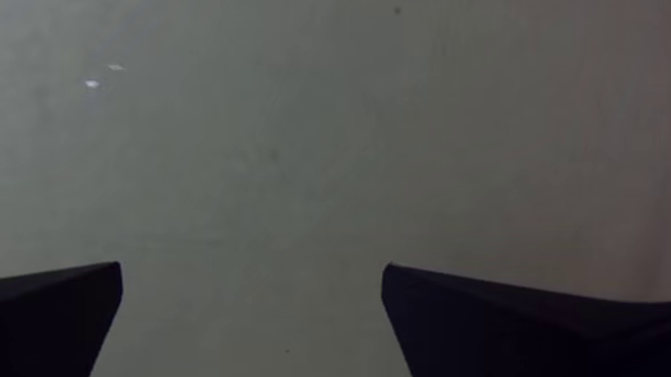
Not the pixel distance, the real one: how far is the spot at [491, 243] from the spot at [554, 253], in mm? roughly 106mm
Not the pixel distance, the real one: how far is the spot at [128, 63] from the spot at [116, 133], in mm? roughly 69mm
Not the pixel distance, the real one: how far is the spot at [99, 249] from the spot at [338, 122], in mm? roughly 274mm
